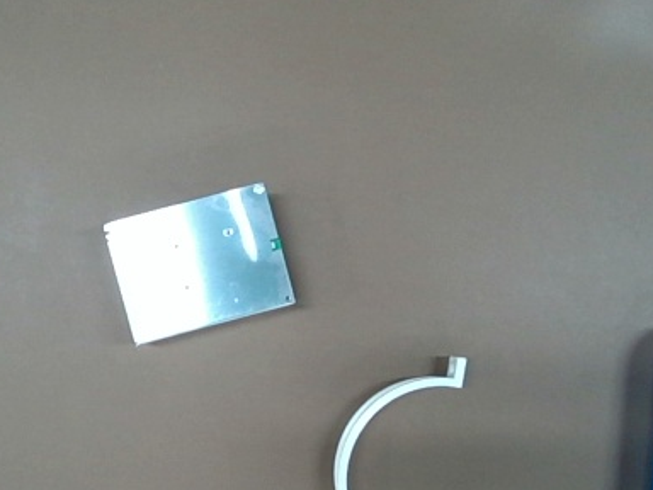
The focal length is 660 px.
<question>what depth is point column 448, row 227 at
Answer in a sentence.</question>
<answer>Point column 448, row 227 sits 0.574 meters from the camera.</answer>
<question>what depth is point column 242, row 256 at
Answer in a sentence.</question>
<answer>Point column 242, row 256 sits 0.516 meters from the camera.</answer>
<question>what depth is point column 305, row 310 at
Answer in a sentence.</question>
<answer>Point column 305, row 310 sits 0.554 meters from the camera.</answer>
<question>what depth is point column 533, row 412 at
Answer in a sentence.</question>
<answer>Point column 533, row 412 sits 0.568 meters from the camera.</answer>
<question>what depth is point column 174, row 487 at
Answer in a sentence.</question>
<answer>Point column 174, row 487 sits 0.527 meters from the camera.</answer>
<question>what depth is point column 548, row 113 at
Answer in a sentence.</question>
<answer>Point column 548, row 113 sits 0.593 meters from the camera.</answer>
